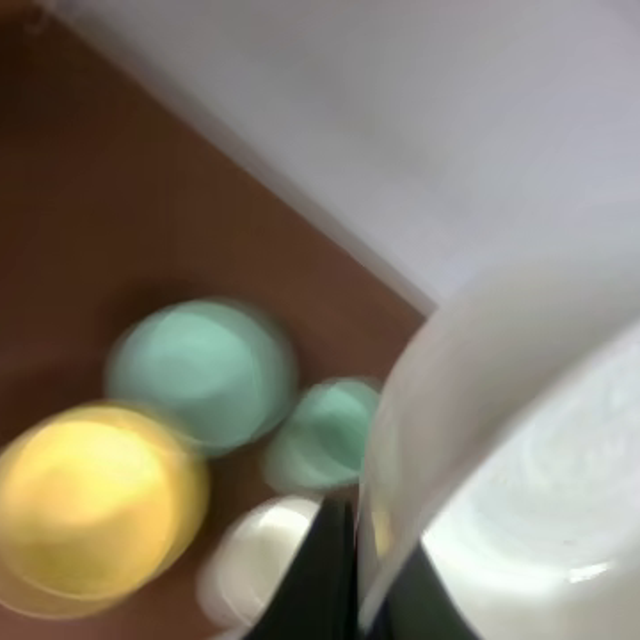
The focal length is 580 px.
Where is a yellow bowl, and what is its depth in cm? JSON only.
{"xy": [86, 507], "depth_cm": 40.0}
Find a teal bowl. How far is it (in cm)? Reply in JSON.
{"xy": [200, 365], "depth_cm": 49.4}
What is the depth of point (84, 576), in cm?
37.6
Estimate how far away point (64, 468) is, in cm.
39.1
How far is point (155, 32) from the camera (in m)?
0.59
